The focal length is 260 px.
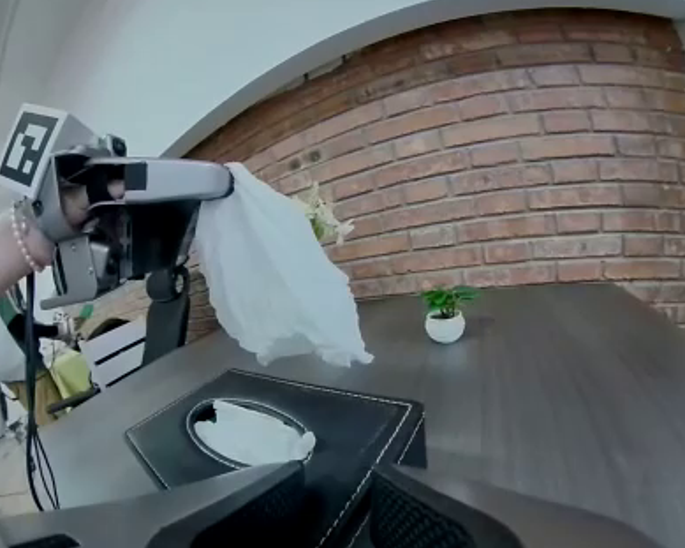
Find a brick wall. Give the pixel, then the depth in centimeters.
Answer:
(539, 159), 54.7 centimeters

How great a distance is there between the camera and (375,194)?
0.733 m

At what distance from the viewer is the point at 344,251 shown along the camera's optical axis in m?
0.807

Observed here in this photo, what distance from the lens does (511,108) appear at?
549mm

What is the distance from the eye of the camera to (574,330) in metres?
0.341

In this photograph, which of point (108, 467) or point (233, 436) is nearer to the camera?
point (233, 436)

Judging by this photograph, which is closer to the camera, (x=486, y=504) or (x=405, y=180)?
(x=486, y=504)

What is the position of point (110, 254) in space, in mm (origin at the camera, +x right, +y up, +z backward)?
(-180, 24, -171)

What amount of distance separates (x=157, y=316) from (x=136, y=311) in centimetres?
79.0

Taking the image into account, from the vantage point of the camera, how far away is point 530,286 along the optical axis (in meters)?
0.586

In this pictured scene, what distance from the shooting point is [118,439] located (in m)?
0.302

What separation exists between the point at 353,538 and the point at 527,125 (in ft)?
2.595

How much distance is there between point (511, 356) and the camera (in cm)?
32.3

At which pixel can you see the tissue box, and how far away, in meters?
(356, 418), 0.126 meters

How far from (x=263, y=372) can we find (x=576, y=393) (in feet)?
1.561

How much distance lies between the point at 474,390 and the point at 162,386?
603 millimetres

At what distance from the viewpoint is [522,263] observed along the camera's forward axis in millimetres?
605

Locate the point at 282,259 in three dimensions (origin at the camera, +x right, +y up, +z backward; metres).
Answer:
(-0.037, 0.009, -0.164)

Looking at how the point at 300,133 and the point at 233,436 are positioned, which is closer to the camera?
the point at 233,436
